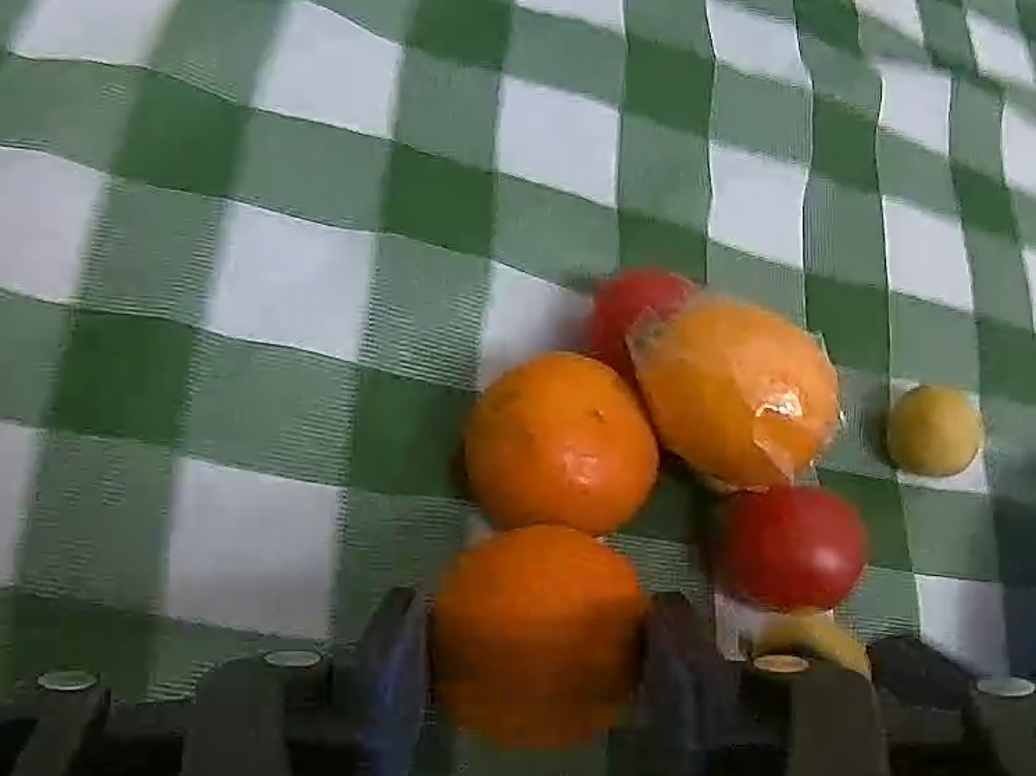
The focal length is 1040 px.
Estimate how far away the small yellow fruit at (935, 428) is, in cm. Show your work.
Actual size ≈ 2.5 cm
Edges: (930, 476), (941, 386)
Apparent size = √((941 − 930)² + (476 − 386)²) = 91 px
Depth = focal length × actual size / apparent size = 1040 × 2.5 / 91 = 28.6 cm
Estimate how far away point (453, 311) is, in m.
0.234
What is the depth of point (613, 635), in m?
0.141
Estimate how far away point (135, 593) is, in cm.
18.1
